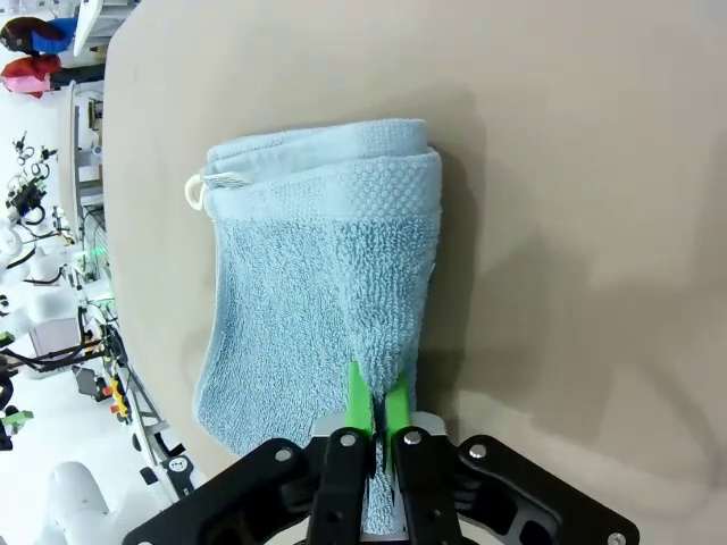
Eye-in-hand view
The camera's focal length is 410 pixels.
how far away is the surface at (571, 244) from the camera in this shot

About 11.3 centimeters from the camera.

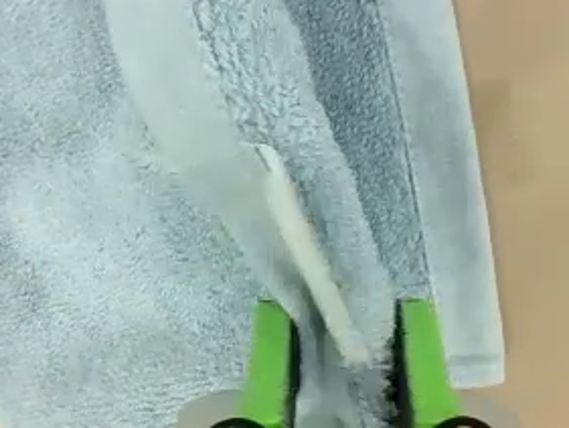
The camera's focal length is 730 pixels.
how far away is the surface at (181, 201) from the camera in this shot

About 20.0 centimeters from the camera.

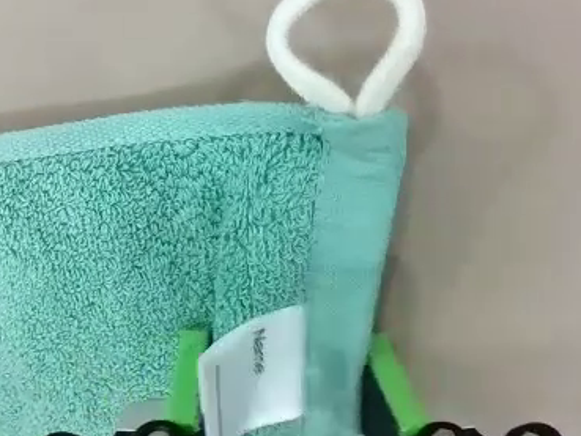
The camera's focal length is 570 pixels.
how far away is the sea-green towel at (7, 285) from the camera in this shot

About 15.3 centimeters from the camera.

